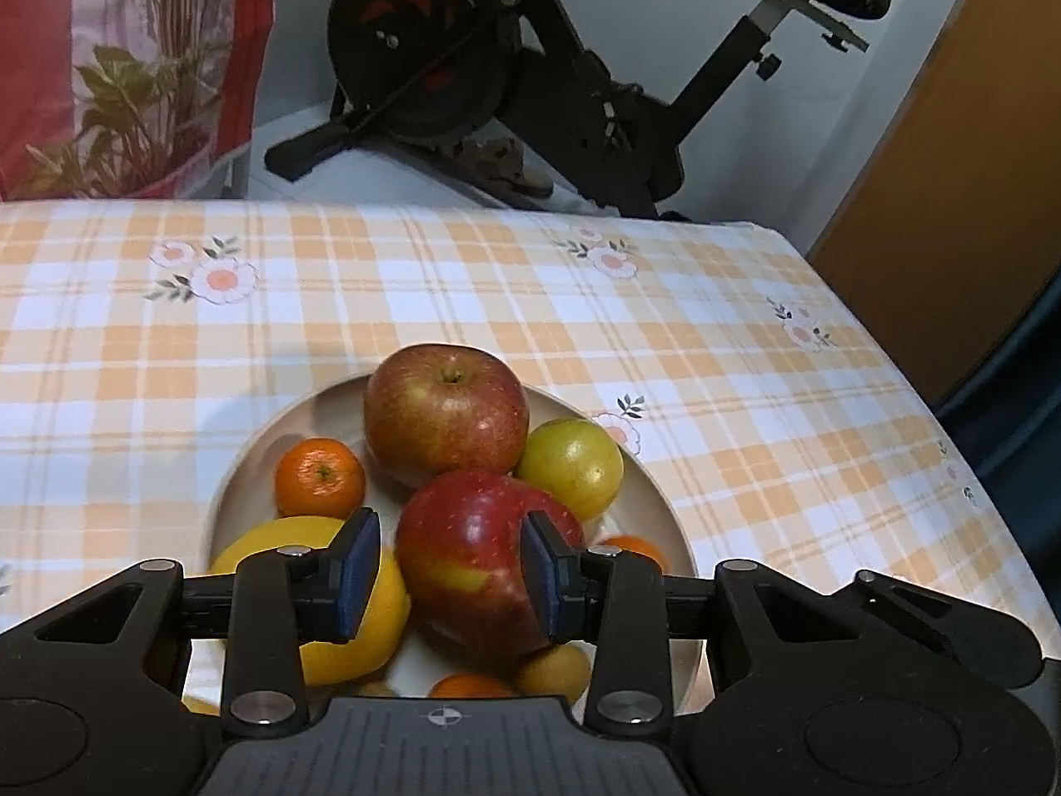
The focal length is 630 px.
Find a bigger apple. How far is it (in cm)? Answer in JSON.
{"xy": [456, 539], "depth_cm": 18.7}
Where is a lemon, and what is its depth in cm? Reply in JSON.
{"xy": [326, 664], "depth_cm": 17.6}
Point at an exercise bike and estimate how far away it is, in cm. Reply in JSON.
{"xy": [428, 55], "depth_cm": 117.3}
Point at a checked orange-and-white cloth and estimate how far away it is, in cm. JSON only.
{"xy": [31, 393], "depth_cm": 24.7}
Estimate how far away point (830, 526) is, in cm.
31.1
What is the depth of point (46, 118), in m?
0.533
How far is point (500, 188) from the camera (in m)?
1.380
